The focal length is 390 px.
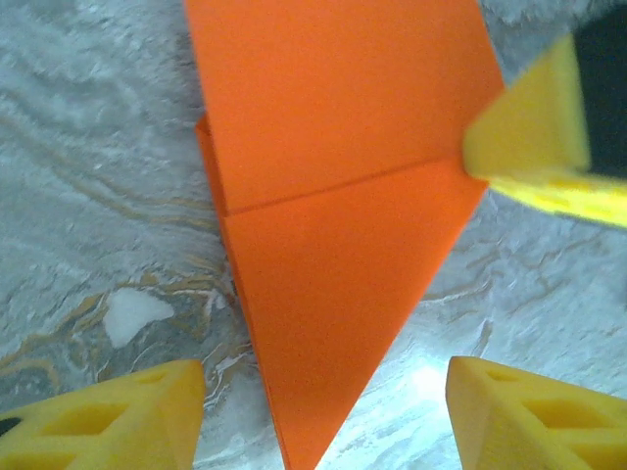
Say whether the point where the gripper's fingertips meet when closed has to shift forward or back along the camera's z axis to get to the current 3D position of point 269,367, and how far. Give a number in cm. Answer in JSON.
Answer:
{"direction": "forward", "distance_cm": 3.0}

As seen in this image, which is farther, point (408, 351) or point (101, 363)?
point (408, 351)

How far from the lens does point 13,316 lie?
0.120 m

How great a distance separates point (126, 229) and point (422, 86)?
0.114 m

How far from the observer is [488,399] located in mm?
71

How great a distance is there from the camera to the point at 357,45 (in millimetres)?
132

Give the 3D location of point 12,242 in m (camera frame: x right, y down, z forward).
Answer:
(-0.099, 0.002, 0.123)

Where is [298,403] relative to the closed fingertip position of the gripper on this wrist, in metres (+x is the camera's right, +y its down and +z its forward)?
(-0.008, 0.019, 0.030)

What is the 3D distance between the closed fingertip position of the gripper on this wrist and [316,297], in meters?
0.035

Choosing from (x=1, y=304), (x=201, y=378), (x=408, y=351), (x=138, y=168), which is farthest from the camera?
(x=408, y=351)

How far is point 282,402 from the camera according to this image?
0.123 m

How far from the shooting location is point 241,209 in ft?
0.419

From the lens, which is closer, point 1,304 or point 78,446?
point 78,446

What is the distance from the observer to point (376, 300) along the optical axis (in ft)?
0.406

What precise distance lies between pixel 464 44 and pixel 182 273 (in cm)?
12.8

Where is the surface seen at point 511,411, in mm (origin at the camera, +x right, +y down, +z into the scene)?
(32, 29, 64)

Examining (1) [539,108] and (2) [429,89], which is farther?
(2) [429,89]

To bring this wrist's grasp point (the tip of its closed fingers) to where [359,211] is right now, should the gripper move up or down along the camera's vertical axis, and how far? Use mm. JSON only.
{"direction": "up", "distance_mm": 43}

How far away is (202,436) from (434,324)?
0.342ft

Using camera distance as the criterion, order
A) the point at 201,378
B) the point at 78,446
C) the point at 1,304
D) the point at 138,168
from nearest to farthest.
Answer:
1. the point at 78,446
2. the point at 201,378
3. the point at 1,304
4. the point at 138,168

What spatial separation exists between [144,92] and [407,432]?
0.171 m

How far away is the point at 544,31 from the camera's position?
23.4cm

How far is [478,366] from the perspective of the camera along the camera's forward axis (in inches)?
3.21

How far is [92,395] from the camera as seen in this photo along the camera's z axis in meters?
0.072

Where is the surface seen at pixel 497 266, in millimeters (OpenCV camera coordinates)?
(88, 15, 189)

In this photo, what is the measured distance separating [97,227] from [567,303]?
0.223 meters
